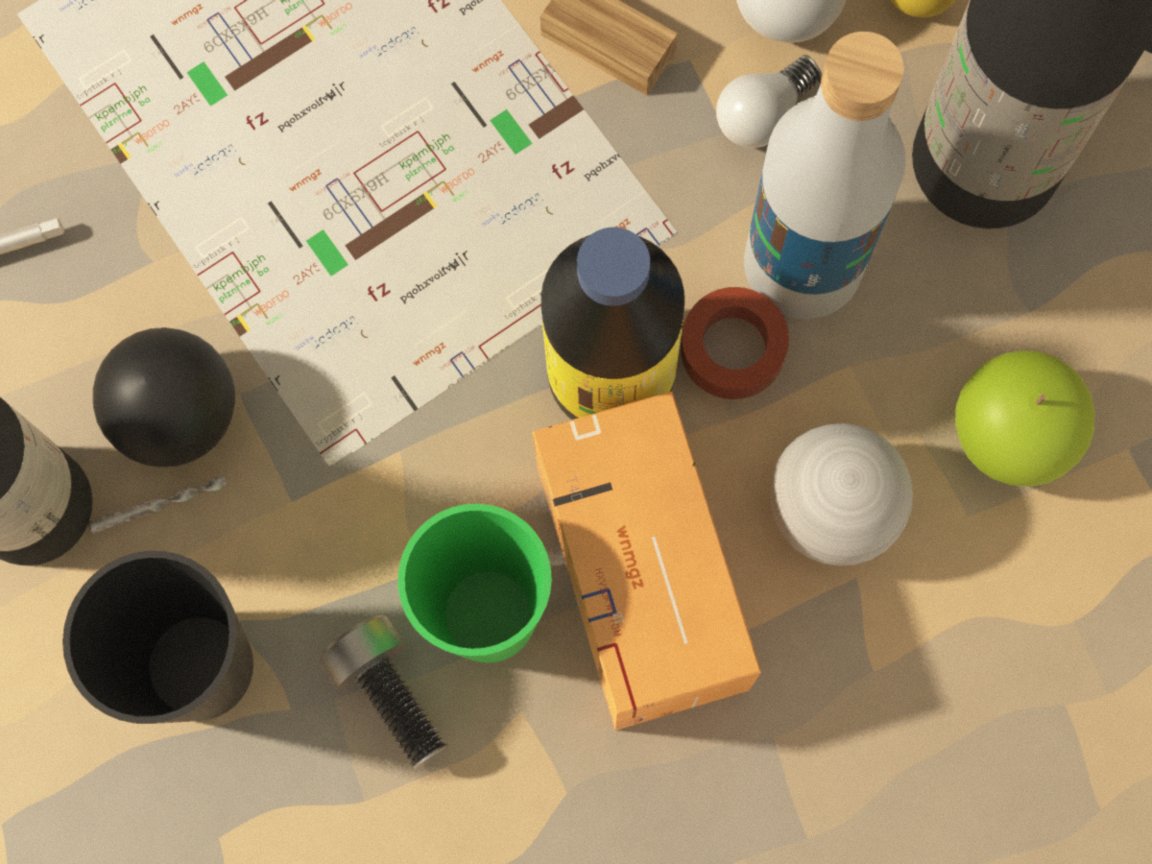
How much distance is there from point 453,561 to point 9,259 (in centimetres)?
28.4

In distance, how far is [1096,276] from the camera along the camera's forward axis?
96.6cm

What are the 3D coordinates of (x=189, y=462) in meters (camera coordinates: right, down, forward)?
(-0.184, 0.014, 0.921)

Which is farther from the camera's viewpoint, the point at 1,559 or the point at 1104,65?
the point at 1,559

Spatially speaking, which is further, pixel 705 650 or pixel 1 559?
pixel 1 559

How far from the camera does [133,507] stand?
0.94 meters

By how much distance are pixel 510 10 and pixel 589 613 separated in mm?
338

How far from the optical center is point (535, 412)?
952 millimetres

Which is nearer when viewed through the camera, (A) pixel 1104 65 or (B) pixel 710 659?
(A) pixel 1104 65

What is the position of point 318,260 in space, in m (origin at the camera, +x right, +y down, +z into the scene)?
(-0.130, -0.086, 0.972)

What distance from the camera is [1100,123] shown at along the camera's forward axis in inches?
38.78

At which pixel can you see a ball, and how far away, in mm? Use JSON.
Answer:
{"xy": [163, 396], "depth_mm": 889}

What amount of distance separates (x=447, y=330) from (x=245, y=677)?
19.9 centimetres

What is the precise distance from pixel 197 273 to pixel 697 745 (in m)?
0.34

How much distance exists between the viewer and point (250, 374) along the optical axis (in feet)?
3.15

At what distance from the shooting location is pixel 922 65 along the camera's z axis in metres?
0.99

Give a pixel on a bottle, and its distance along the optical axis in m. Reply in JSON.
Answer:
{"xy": [828, 182], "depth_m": 0.807}

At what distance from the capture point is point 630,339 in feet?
2.70

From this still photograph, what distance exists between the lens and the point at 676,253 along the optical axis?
0.97 m
